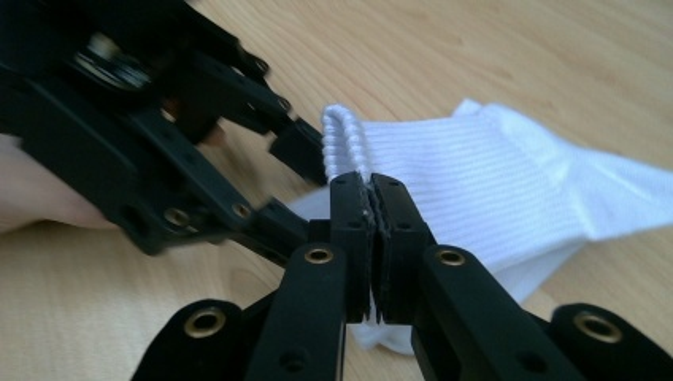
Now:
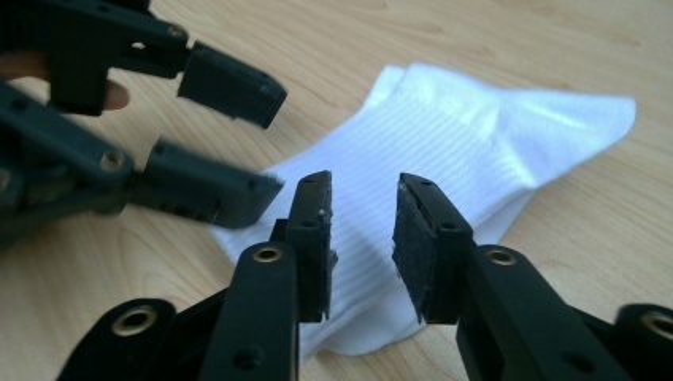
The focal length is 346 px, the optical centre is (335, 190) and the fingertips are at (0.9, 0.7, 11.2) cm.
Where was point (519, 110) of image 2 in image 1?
[590, 169]
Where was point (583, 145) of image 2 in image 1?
[649, 215]
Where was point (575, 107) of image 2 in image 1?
[644, 179]
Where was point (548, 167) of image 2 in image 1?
[611, 224]
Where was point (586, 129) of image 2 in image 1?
[652, 202]
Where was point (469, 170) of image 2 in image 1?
[534, 205]
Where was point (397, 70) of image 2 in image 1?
[475, 105]
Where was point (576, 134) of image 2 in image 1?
[644, 204]
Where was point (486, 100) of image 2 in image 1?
[559, 151]
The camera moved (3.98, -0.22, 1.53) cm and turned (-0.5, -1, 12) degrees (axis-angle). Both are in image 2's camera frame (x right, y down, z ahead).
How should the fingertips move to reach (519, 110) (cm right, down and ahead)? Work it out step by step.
In image 1: (590, 169)
Lens distortion: small
Corrected for the turn = (590, 169) rotated by (0.5, 1, -12) degrees = (589, 112)
Shift in x = 589 − 519 = 70 px
Pixels from centre = 589 − 335 = 254 px
Depth = (focal length × move right − pixels from centre × move ahead) ÷ shift = (346 × 3.98 − 254 × 1.53) ÷ 70 = (1377.08 − 388.62) ÷ 70 = 988.46 ÷ 70 = 14.1 cm
Right of the camera = (x − centre x) × depth ÷ focal length = (519 − 335) × 14.1 ÷ 346 = 7.5 cm
Down from the camera = (y − centre y) × depth ÷ focal length = (110 − 190) × 14.1 ÷ 346 = -3.3 cm
Offset = (right, down, depth) − fingertips = (7.5, -3.3, 14.1) − (0.9, 0.7, 11.2) = (6.6, -4.0, 2.9) cm
Between the fingers? no
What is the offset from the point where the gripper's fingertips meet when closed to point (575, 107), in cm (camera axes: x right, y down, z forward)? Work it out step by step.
In image 1: (644, 179)
Lens distortion: small
Corrected for the turn = (644, 179) rotated by (0.5, 1, -12) degrees = (646, 110)
Shift in x = 646 − 575 = 71 px
Pixels from centre = 646 − 335 = 311 px
Depth = (focal length × move right − pixels from centre × move ahead) ÷ shift = (346 × 3.98 − 311 × 1.53) ÷ 71 = (1377.08 − 475.83) ÷ 71 = 901.25 ÷ 71 = 12.7 cm
Right of the camera = (x − centre x) × depth ÷ focal length = (575 − 335) × 12.7 ÷ 346 = 8.8 cm
Down from the camera = (y − centre y) × depth ÷ focal length = (107 − 190) × 12.7 ÷ 346 = -3.0 cm
Offset = (right, down, depth) − fingertips = (8.8, -3.0, 12.7) − (0.9, 0.7, 11.2) = (7.9, -3.7, 1.5) cm
Between the fingers? no
